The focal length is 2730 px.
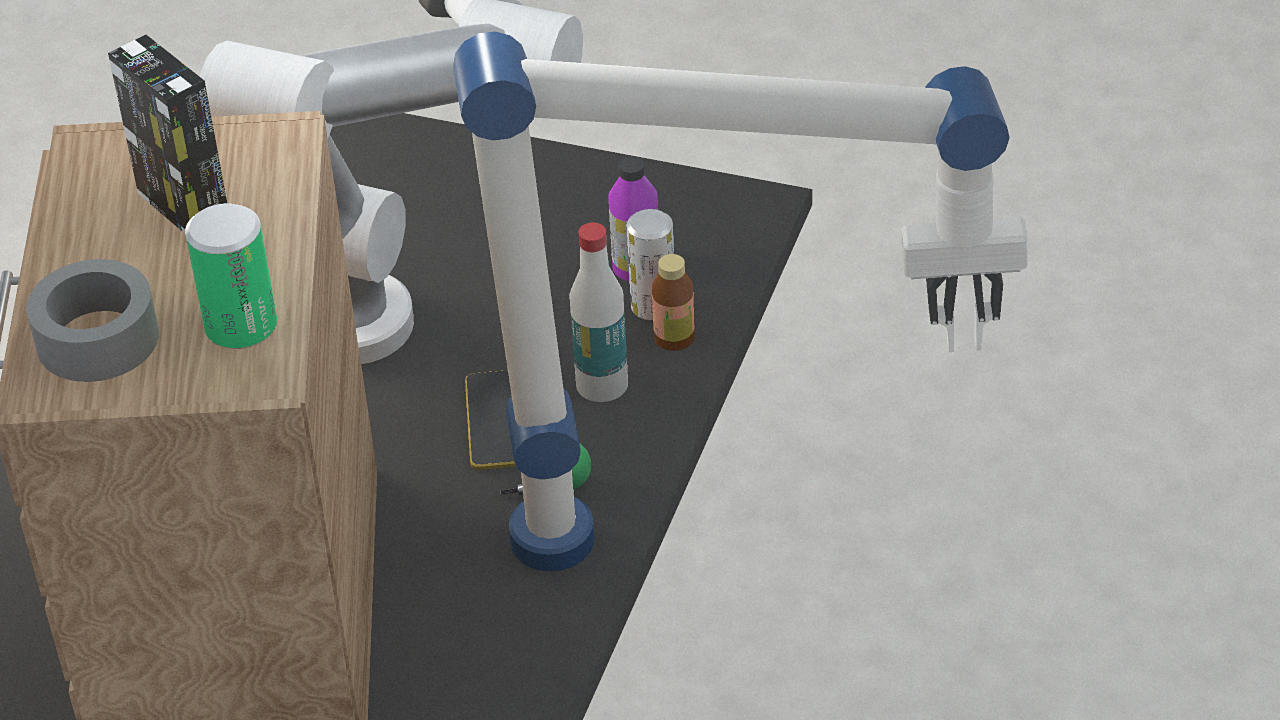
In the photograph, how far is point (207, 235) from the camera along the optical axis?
237.6 cm

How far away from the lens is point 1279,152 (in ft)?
15.048

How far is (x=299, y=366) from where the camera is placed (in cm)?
242.9

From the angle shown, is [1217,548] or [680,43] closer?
[1217,548]

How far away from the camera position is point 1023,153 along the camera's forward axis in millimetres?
4610

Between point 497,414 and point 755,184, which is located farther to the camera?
point 755,184

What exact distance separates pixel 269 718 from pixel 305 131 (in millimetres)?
578

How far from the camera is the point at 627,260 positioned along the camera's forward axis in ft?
10.614

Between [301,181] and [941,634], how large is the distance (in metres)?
1.545

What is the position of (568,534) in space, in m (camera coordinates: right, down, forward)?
(-0.076, 0.187, 2.914)

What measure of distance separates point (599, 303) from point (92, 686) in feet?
2.361

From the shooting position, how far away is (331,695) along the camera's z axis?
266.1cm

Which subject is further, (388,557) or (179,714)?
(388,557)

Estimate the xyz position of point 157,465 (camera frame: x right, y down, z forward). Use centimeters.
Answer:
(-43.1, 9.4, 243.2)

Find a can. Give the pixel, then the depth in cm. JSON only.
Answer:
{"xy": [231, 275], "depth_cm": 238.4}

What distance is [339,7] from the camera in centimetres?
498.5

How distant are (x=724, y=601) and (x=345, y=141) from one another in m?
0.909

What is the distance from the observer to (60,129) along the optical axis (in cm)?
268.9
